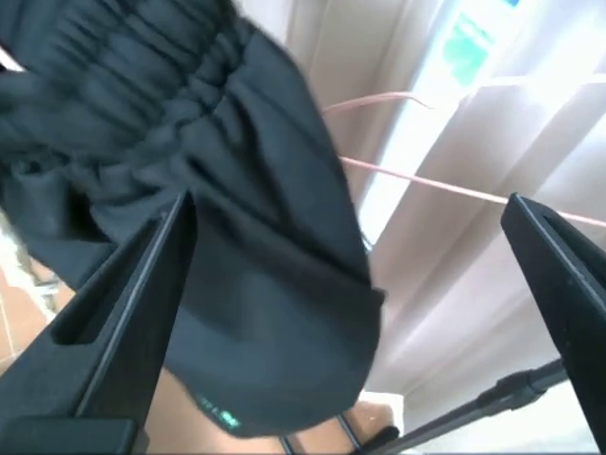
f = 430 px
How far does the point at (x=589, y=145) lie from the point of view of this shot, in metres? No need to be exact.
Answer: 0.44 metres
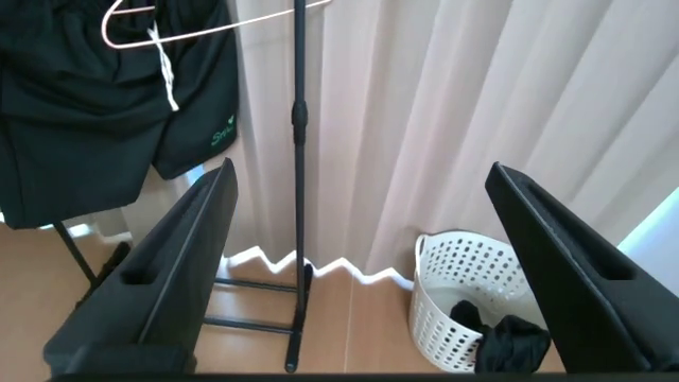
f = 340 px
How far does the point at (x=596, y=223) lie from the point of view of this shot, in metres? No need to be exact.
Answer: 1.05 metres
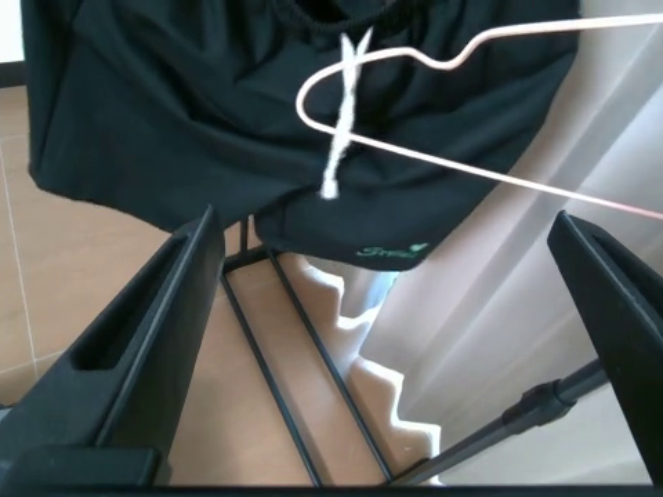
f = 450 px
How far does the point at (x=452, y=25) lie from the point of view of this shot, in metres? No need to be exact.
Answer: 0.39 metres
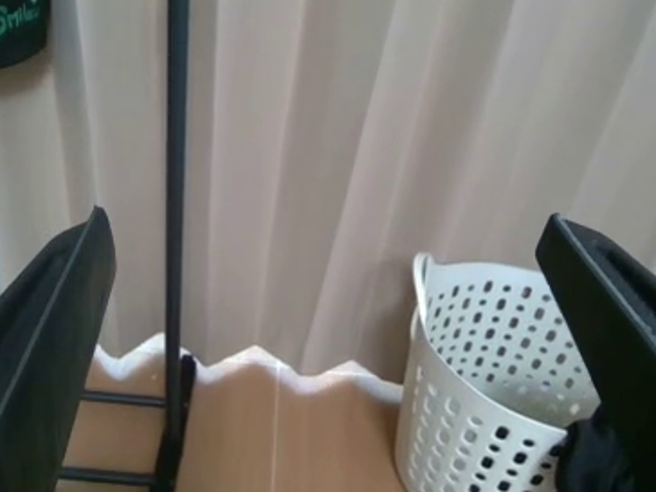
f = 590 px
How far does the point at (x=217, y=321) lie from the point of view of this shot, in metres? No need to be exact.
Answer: 1.06 metres
